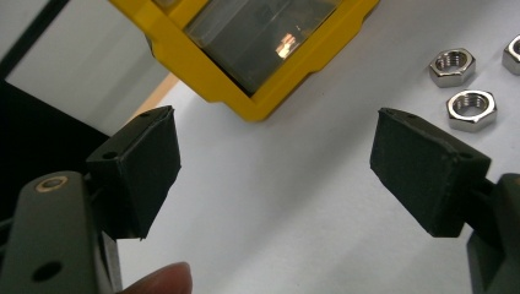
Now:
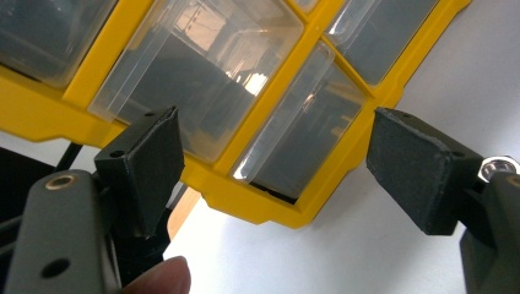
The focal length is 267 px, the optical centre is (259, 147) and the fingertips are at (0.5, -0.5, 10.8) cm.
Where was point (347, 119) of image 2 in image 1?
[318, 18]
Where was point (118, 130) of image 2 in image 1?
out of view
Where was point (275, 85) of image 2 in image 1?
out of view
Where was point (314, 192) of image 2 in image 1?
[271, 87]
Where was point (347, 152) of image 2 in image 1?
[310, 51]
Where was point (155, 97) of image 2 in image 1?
out of view
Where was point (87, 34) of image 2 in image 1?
out of view
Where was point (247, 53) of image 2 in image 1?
out of view
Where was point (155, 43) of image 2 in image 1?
out of view
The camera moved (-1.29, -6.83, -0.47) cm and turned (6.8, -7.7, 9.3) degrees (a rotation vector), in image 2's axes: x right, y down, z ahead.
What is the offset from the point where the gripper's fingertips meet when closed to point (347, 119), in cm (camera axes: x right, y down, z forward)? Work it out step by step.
Same point in image 1: (318, 18)
Lens distortion: small
With the camera's turn undone = (318, 18) rotated by (-6.8, 7.7, -9.3) degrees = (334, 41)
Shift in y = 41 - 119 = -78 px
Pixels from centre = 41 - 147 = -106 px
Depth = (focal length * move down - pixels from centre * move ahead) / shift = (267 * (-6.83) - (-106) * (-0.47)) / (-78) = (-1823.61 - 49.82) / (-78) = -1873.43 / (-78) = 24.0 cm
Right of the camera = (x - centre x) * depth / focal length = (347 - 259) * 24.0 / 267 = 7.9 cm
Down from the camera = (y - centre y) * depth / focal length = (119 - 147) * 24.0 / 267 = -2.5 cm
Offset = (right, down, depth) - fingertips = (7.9, -2.5, 24.0) - (0.5, -0.5, 10.8) = (7.4, -2.0, 13.2) cm
Would the fingertips close on that exact spot? no
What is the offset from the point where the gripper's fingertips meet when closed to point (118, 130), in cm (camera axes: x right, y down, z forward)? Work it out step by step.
Same point in image 1: out of view, so can't triangulate
Depth by eye ≈ 14.5 cm
Right of the camera = (x - centre x) * depth / focal length = (118 - 259) * 14.5 / 267 = -7.7 cm
Down from the camera = (y - centre y) * depth / focal length = (130 - 147) * 14.5 / 267 = -0.9 cm
Offset = (right, down, depth) - fingertips = (-7.7, -0.9, 14.5) - (0.5, -0.5, 10.8) = (-8.2, -0.4, 3.7) cm
Would the fingertips close on that exact spot? no
